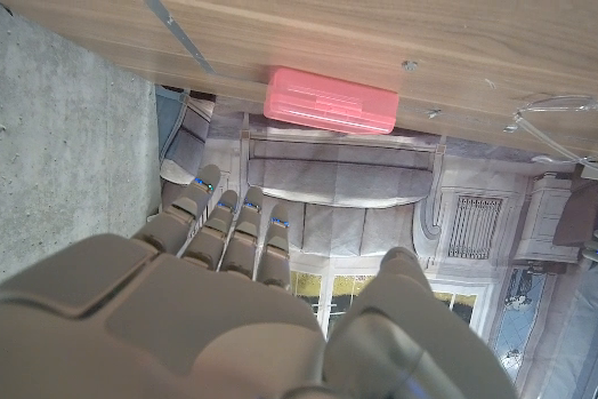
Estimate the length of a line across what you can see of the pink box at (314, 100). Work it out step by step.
True span ≈ 20.4 cm
Edges: (267, 91), (395, 116)
Apparent span = √((395 − 267)² + (116 − 91)²) = 130 px
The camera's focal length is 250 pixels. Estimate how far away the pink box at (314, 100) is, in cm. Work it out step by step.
Depth = focal length × true span / apparent span = 250 × 20.4 / 130 = 39.2 cm
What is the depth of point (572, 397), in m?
0.98
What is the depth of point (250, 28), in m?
0.26
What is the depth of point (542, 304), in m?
0.91
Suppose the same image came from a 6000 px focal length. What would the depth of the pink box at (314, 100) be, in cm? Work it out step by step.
Depth = focal length × true span / apparent span = 6000 × 20.4 / 130 = 941.5 cm
